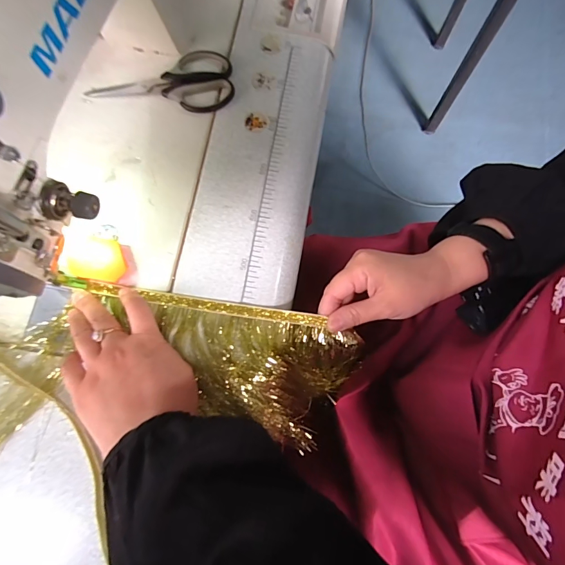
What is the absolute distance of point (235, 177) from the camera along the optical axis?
36.1 centimetres

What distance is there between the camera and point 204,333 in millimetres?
322

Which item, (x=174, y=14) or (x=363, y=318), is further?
(x=174, y=14)

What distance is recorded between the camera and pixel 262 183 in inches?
14.19

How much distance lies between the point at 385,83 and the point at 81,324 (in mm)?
1179

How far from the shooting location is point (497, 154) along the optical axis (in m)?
1.164

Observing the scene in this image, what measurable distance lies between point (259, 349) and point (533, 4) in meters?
1.475

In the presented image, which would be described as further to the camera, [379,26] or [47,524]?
[379,26]

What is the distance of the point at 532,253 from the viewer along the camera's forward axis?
1.077ft

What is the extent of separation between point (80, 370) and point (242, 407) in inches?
5.09

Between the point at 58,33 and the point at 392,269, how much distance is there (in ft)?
0.909

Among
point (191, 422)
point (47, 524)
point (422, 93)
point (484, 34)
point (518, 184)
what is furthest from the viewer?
point (422, 93)

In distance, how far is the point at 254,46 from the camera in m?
0.394

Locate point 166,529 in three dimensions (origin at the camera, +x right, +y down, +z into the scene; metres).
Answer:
(-0.061, 0.131, 0.192)

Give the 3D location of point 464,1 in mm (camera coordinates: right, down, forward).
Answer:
(553, -855, 1104)

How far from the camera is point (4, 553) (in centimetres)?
28.3

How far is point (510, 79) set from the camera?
1.121 m

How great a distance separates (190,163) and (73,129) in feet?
0.415

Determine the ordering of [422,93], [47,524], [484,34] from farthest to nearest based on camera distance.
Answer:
[422,93]
[484,34]
[47,524]

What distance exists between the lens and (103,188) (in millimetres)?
360

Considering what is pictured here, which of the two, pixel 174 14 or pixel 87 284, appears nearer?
pixel 87 284

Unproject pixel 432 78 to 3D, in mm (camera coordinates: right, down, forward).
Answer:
(464, -631, 1120)

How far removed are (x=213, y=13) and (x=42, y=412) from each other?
428 millimetres
